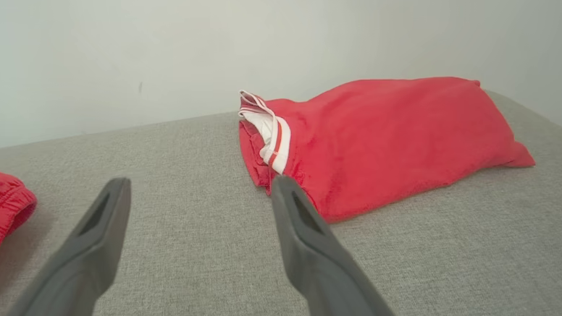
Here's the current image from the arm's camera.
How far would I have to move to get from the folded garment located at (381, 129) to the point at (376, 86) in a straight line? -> Somewhere around 79 mm.
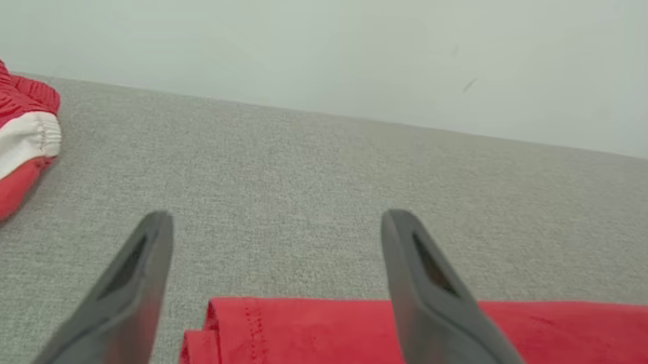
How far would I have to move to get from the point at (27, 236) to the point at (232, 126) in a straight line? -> Somewhere around 161 mm.
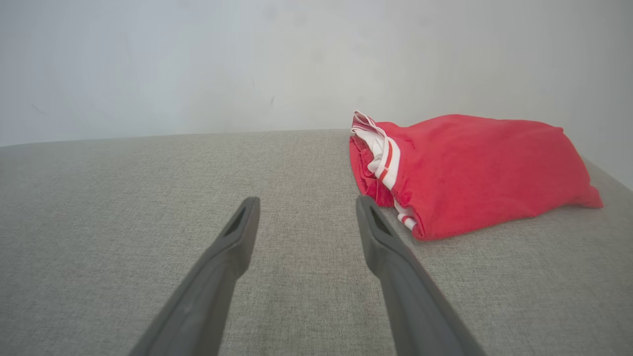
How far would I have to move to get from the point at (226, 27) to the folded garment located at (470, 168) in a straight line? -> Somewhere around 430 mm.
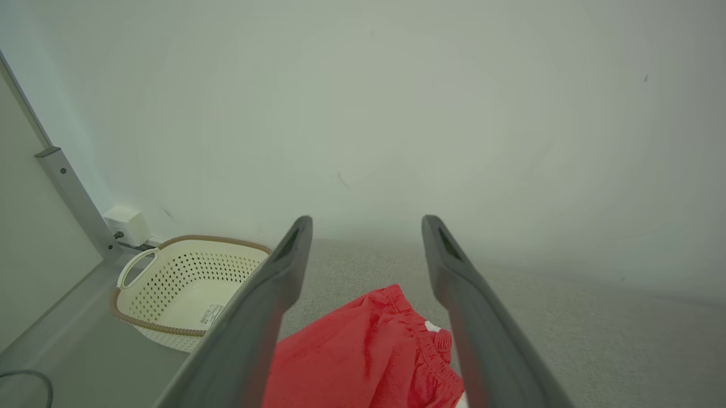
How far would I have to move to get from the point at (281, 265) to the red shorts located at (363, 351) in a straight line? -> Somewhere around 142 mm.
